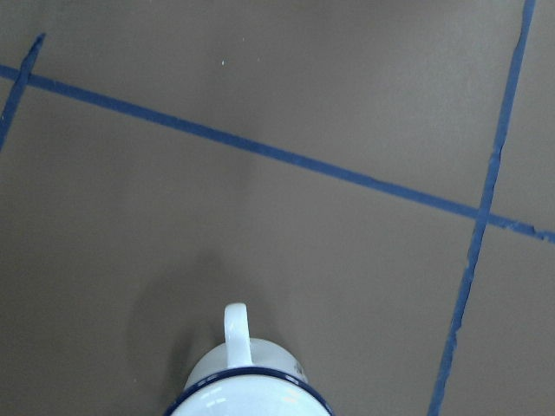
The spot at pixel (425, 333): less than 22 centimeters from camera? no
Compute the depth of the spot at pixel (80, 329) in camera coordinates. Maybe 31 centimeters.
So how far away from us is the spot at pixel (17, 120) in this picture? About 32 centimeters from the camera.
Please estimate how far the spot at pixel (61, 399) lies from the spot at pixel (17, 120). I'd say 22 centimeters.
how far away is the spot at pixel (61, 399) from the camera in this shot 30 centimeters, roughly.
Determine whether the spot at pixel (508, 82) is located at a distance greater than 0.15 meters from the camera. yes
